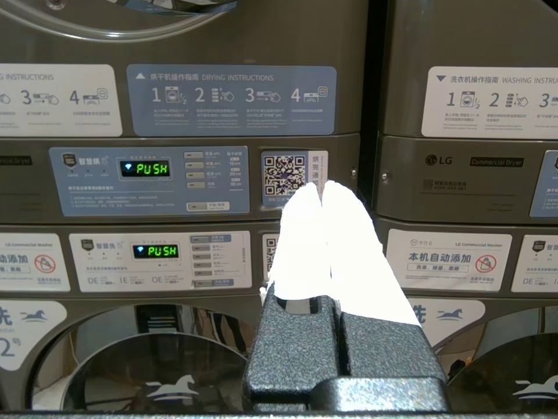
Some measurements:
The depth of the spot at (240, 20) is 0.499 m.
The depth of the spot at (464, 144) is 0.539 m.
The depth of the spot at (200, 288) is 0.641 m.
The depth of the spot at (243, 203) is 0.590 m.
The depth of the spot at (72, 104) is 0.527 m.
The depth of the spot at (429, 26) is 0.492 m.
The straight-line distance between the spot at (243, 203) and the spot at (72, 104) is 0.272 m.
